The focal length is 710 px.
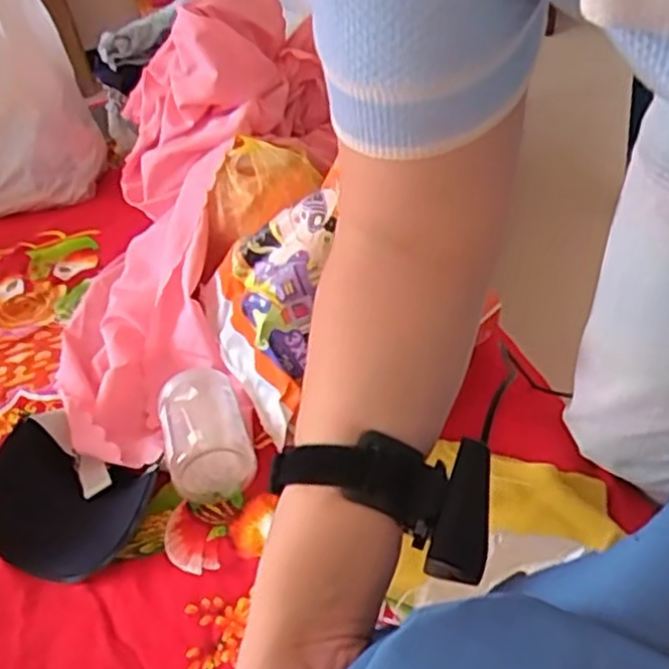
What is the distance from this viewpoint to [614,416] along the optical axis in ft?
2.058

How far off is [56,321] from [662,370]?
2.456 ft

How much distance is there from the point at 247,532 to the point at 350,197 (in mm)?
415

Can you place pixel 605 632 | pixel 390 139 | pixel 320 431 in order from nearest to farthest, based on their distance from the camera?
pixel 605 632 → pixel 390 139 → pixel 320 431

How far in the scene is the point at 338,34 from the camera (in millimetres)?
300

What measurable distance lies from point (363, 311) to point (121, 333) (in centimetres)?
55.4

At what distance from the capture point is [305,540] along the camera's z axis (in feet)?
1.092

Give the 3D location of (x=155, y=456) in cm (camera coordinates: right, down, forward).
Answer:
(-18.5, 12.6, 73.2)

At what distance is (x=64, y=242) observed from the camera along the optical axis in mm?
1115

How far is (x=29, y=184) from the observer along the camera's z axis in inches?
45.17

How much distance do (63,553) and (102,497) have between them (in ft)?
0.205

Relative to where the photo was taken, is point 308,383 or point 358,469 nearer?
point 358,469

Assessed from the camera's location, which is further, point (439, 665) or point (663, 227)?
point (663, 227)

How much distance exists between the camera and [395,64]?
0.951 ft

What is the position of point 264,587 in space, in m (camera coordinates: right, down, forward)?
(-0.033, 0.116, 0.328)

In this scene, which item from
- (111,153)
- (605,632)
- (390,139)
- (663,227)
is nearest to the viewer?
(605,632)

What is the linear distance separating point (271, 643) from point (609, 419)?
16.64 inches

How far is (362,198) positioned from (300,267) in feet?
1.020

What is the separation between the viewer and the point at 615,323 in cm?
60.0

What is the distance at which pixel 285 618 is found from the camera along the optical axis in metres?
0.318

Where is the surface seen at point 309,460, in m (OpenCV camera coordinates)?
(-0.013, 0.062, 0.352)

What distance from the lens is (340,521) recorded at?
33.5 cm

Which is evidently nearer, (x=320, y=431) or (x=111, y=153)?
(x=320, y=431)
